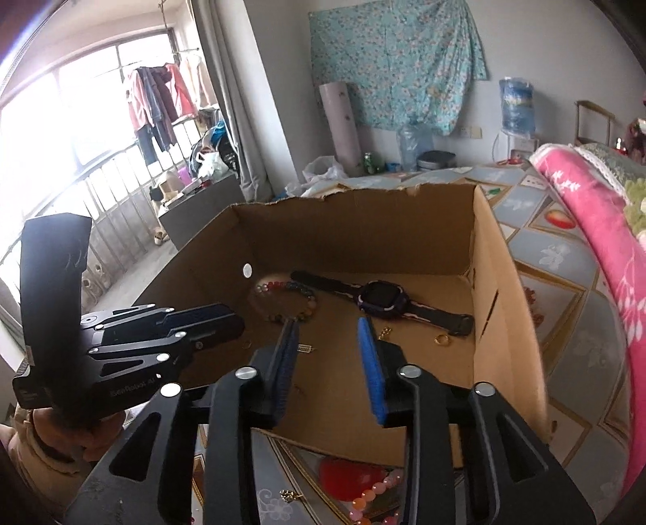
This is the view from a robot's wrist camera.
Query: Tell me the distance from the viewpoint to the spot at (277, 450).
Options: 16.2 cm | 10.5 cm
Result: 16.2 cm
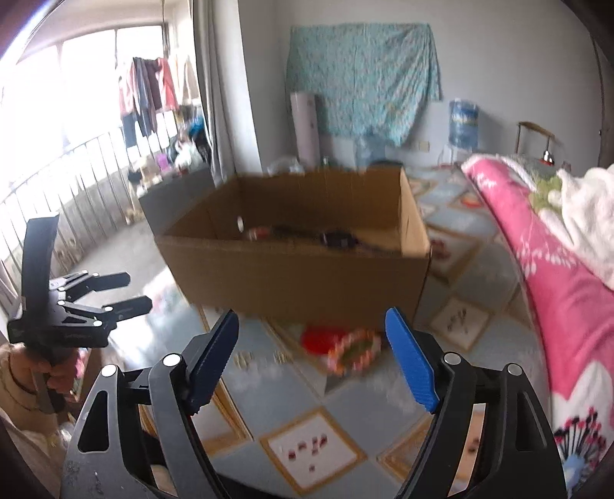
Query: Tell me the distance from the viewpoint to the spot at (362, 237).
Options: 27.2 cm | 13.5 cm | 38.6 cm | 19.2 cm
Result: 38.6 cm
